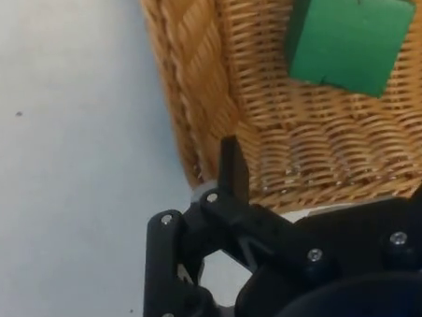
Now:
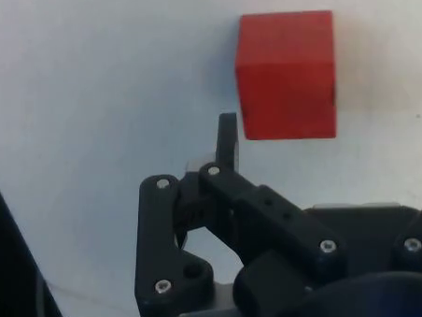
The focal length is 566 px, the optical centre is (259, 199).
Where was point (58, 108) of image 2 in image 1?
out of view
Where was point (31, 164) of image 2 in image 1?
out of view
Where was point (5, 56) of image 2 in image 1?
out of view
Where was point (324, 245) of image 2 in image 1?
moved
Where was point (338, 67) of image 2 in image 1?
out of view
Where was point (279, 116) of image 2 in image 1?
out of view
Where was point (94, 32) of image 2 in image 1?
out of view
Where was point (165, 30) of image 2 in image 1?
out of view
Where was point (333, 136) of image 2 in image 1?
out of view
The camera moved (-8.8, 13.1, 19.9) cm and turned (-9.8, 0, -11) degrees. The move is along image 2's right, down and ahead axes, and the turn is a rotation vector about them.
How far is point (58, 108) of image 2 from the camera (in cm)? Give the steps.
Match in image 1: out of view, so can't triangulate
Depth by eye ≈ 36.8 cm
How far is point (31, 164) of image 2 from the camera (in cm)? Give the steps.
Match in image 1: out of view, so can't triangulate
Depth by eye ≈ 40.4 cm
